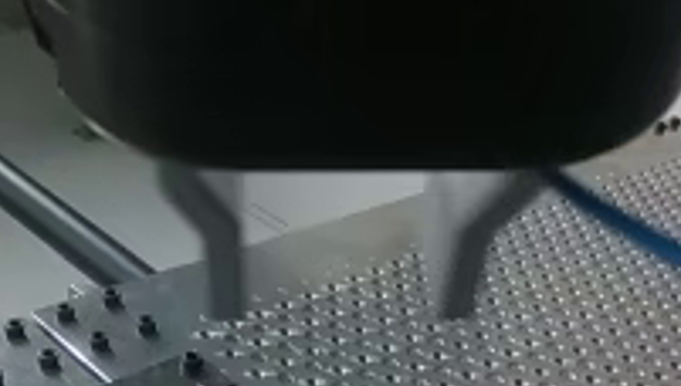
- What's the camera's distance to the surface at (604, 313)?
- Approximately 64.4 cm
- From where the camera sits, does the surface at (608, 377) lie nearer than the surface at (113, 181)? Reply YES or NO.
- YES
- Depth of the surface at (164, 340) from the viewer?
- Approximately 51.7 cm
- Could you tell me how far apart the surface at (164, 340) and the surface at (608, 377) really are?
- Approximately 24.5 cm
